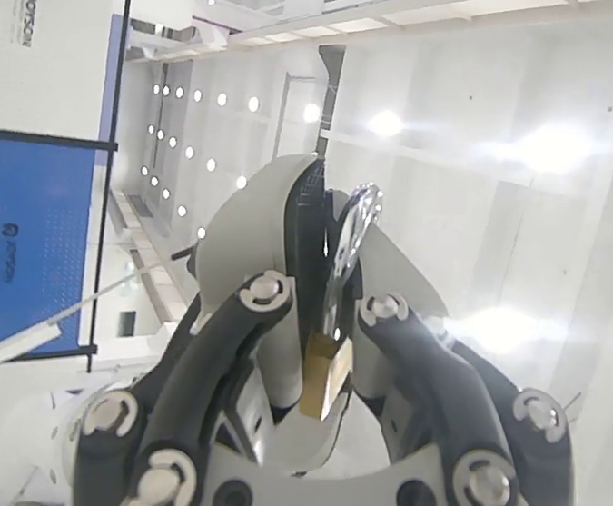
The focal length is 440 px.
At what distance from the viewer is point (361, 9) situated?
22.987 ft

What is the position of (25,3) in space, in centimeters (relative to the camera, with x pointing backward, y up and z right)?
(-234.2, 141.1, -161.0)

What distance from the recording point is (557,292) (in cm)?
547.0

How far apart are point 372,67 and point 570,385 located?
6.35 metres

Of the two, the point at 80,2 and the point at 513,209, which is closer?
the point at 80,2

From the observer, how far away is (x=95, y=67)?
2.62m

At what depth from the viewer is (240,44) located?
32.863ft

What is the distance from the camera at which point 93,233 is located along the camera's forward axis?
303.5cm

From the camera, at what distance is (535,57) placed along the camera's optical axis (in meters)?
5.50

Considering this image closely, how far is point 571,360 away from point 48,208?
18.644 ft

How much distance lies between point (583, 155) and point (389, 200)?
3540 mm

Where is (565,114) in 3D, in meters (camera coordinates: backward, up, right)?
(-5.224, 1.770, 3.362)

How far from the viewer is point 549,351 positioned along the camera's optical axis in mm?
5608

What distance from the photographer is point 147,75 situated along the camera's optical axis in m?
11.09

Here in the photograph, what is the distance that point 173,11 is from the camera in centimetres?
908.6

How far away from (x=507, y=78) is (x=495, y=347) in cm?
393.8

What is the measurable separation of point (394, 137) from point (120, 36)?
6.02 meters

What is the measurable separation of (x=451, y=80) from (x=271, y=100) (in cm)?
489.1

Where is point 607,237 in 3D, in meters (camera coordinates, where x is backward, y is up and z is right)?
(-4.746, 0.156, 3.466)
